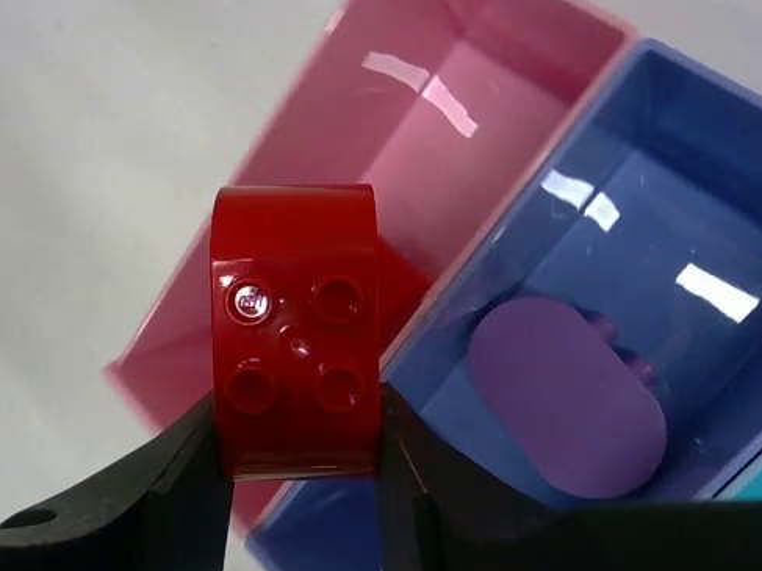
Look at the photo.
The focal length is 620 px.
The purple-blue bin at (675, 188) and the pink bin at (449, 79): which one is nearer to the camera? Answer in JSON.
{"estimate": "purple-blue bin"}

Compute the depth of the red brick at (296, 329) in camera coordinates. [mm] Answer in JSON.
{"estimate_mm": 116}

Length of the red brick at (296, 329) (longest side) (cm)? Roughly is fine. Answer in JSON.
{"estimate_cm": 6}

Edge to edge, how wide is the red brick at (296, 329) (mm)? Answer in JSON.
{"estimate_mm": 32}

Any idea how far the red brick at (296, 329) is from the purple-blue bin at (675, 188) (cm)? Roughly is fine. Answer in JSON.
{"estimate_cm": 15}

